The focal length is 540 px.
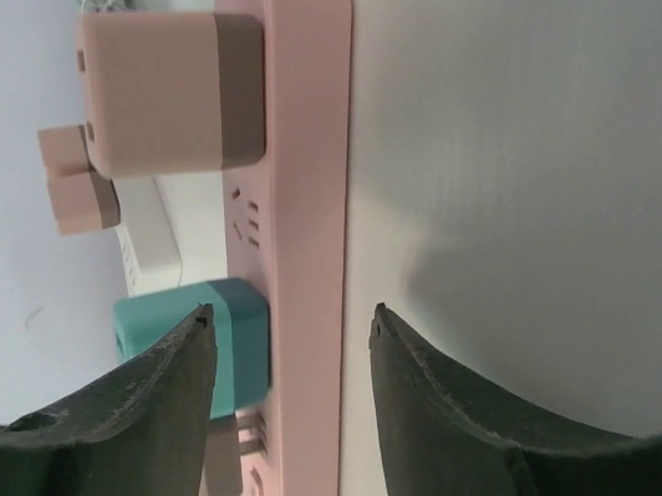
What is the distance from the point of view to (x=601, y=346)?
104mm

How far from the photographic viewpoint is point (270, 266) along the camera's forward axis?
16.9 cm

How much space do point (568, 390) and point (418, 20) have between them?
0.297 feet

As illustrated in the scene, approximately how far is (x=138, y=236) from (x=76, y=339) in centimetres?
41.2

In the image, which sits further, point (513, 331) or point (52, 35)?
point (52, 35)

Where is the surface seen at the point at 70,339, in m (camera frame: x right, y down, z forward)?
(-0.357, 0.126, 0.710)

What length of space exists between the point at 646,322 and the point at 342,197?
95 millimetres

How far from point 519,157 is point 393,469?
0.230ft

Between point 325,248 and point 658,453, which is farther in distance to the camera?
point 325,248

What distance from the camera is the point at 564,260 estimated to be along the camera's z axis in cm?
10.8

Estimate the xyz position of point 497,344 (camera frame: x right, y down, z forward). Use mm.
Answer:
(39, 23, 128)

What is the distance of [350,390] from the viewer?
0.195 m

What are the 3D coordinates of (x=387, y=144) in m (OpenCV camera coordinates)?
(0.015, -0.029, 0.150)

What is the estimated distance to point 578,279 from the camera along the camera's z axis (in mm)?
106

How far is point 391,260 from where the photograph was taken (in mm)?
159

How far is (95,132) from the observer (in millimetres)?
132

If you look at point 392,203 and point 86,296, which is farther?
point 86,296

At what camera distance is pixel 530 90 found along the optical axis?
107mm

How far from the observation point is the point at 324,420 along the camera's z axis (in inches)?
7.87

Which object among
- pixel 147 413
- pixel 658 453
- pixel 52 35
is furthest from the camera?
pixel 52 35

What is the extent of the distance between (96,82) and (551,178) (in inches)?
4.15

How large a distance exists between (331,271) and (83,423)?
0.114m

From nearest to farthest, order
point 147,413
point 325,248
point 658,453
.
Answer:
point 658,453, point 147,413, point 325,248
